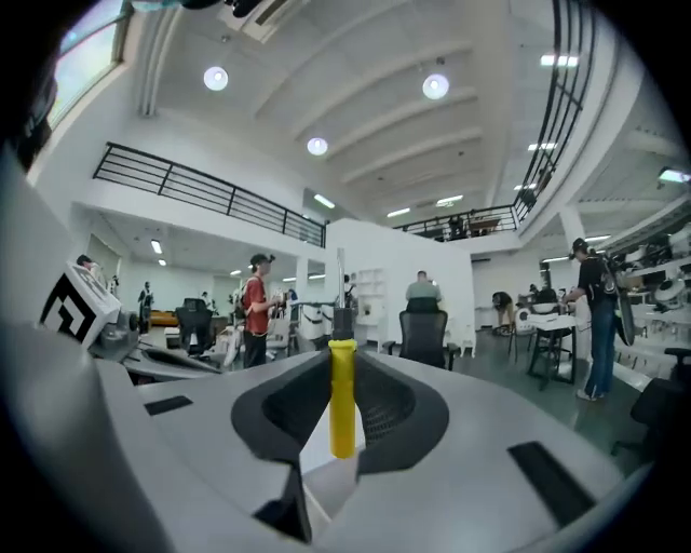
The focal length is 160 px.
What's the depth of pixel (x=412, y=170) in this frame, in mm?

roughly 5335 millimetres

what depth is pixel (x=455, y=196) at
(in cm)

roughly 607.9 centimetres

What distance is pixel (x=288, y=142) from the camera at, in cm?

roughly 424.0 centimetres

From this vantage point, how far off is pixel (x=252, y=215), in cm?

roughly 352.7 centimetres

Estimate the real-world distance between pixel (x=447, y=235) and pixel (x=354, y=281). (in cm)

roughly 351.3 centimetres

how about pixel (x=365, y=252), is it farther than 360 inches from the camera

no

